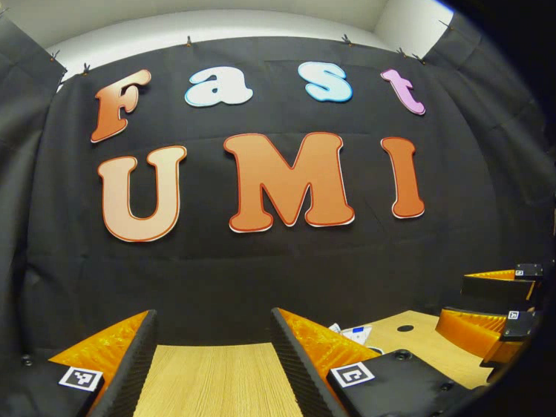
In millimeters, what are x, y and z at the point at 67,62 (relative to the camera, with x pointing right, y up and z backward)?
(-894, 842, -572)

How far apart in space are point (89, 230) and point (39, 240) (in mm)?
162

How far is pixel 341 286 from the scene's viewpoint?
1.651ft

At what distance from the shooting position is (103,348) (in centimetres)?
6.9

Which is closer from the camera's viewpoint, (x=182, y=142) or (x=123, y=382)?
(x=123, y=382)

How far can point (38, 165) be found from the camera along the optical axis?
16.68 inches

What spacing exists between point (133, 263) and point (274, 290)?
1.089 ft

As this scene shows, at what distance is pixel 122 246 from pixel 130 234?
0.041 m

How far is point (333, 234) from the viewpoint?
525 mm

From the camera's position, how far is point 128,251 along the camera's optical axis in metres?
0.463

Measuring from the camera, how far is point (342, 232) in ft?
1.735

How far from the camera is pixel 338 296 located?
49.7 cm

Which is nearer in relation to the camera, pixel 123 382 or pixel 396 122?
pixel 123 382

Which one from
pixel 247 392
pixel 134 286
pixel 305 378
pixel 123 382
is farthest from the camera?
pixel 134 286

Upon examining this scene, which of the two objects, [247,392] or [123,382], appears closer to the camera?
[123,382]

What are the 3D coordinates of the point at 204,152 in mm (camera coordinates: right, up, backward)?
(-169, 154, -533)

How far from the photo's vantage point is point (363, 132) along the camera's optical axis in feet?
1.945

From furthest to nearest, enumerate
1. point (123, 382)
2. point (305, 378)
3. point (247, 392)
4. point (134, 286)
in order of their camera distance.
point (134, 286) → point (247, 392) → point (305, 378) → point (123, 382)

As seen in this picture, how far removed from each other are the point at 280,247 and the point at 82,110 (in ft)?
2.555

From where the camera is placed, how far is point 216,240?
19.56 inches

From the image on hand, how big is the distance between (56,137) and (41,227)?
0.338 m

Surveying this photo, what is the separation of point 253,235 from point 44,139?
2.450 feet

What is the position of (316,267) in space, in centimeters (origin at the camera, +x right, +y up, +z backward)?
(9.0, -14.3, -50.5)
